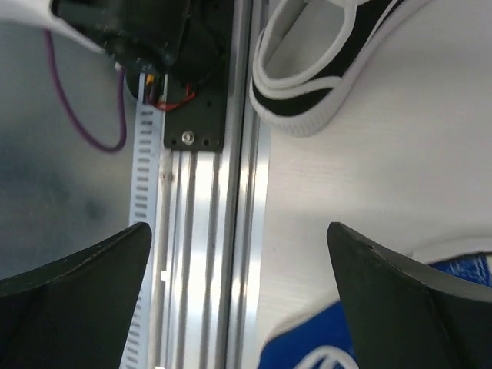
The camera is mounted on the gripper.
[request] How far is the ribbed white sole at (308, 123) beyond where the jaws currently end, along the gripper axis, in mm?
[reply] About 120 millimetres.
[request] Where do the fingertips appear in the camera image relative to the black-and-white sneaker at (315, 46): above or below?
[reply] The fingertips appear below the black-and-white sneaker at (315, 46) in the camera image.
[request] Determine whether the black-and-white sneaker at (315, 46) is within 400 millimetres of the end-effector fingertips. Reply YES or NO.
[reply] YES
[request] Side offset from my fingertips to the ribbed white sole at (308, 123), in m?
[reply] I'd say 0.056 metres right.
